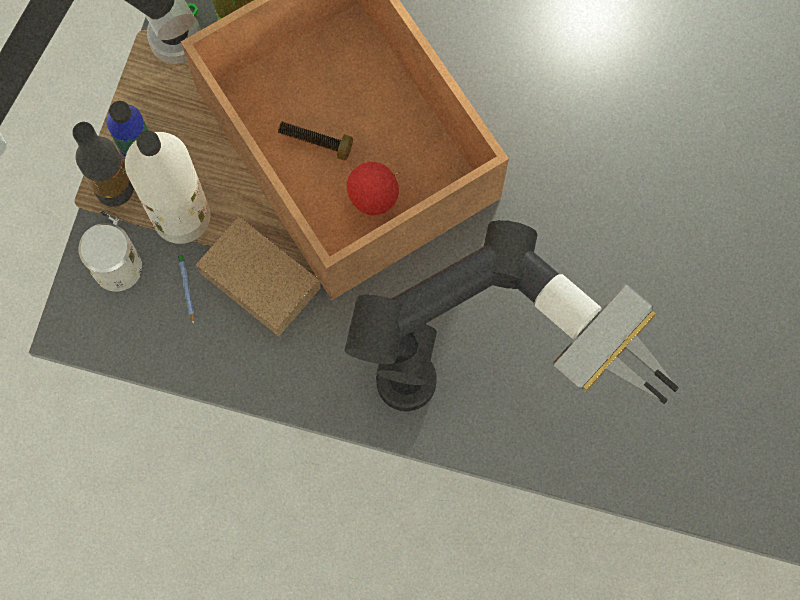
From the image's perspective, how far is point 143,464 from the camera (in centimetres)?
306.0

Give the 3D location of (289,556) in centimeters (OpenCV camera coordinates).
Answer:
(-22.1, 51.4, 301.2)

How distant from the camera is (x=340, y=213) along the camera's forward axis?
89.09 inches

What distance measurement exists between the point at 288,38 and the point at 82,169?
0.40 metres

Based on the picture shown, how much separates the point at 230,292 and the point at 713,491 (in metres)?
0.75

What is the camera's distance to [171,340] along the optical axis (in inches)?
87.32

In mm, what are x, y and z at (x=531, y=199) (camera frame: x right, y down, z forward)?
(199, -152, 2275)

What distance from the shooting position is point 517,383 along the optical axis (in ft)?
7.22

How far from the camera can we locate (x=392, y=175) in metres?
2.21

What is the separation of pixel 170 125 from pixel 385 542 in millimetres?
1089

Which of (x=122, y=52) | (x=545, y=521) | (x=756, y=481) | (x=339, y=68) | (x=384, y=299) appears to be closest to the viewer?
(x=384, y=299)

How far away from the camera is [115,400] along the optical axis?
3.10 metres

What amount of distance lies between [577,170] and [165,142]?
649 mm

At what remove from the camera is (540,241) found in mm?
2258

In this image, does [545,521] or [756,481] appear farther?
[545,521]

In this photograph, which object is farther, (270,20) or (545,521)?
(545,521)

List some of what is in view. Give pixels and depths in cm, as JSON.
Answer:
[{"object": "box", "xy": [258, 276], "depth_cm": 219.0}, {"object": "bottle", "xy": [168, 186], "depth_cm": 202.6}]

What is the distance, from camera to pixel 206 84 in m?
2.16
